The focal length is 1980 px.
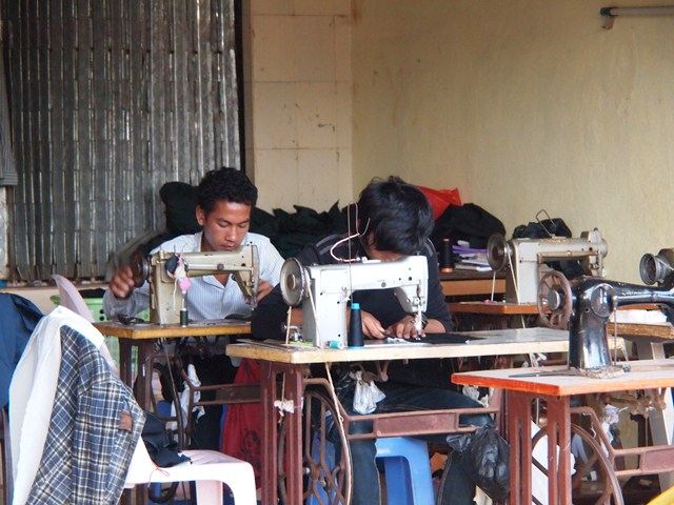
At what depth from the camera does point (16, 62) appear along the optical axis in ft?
37.2

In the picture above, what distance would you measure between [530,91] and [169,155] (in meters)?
2.97

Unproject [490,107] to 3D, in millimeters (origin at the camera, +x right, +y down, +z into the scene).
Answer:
(782, -739, 10104)

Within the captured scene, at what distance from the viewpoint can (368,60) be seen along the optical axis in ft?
38.9

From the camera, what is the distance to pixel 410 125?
445 inches

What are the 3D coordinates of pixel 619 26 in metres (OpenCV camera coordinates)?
(1.20, -0.96, 8.43)

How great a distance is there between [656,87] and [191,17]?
4421 mm

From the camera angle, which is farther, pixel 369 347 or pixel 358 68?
pixel 358 68

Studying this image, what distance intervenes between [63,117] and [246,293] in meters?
4.45

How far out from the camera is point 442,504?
6.04 metres

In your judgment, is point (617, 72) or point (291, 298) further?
point (617, 72)

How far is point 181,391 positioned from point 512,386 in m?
2.82

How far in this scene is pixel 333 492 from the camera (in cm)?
586

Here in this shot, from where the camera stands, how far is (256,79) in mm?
11802

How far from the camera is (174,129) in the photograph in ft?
38.9

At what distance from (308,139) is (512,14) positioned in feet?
8.28

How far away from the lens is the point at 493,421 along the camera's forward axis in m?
6.25

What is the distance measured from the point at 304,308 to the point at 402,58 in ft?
18.2

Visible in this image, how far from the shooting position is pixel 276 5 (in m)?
11.8

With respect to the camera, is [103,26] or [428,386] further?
[103,26]

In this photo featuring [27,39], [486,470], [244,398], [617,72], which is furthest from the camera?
[27,39]

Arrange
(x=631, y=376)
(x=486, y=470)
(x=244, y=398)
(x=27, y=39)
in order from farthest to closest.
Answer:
1. (x=27, y=39)
2. (x=244, y=398)
3. (x=486, y=470)
4. (x=631, y=376)

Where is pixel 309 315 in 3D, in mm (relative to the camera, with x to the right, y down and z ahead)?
(-84, 188, 5937)
